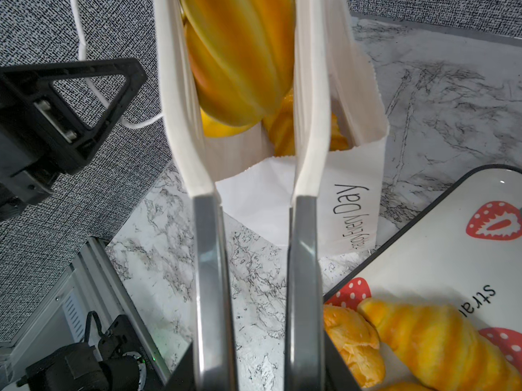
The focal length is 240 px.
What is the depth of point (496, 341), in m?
0.261
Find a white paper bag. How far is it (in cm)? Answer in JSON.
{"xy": [344, 225], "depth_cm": 21.0}
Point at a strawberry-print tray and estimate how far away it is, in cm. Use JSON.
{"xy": [507, 252], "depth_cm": 28.1}
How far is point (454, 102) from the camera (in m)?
0.367
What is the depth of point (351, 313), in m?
0.291
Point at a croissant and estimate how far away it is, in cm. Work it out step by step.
Location: (447, 355)
Opposite edges: (415, 375), (466, 320)
Size in pixels = √((466 − 415)² + (375 − 320)²) = 75 px
Real size ≈ 7.5 cm
Distance from the camera = focal length × real size / size in pixels = 240 × 7.5 / 75 = 24.0 cm
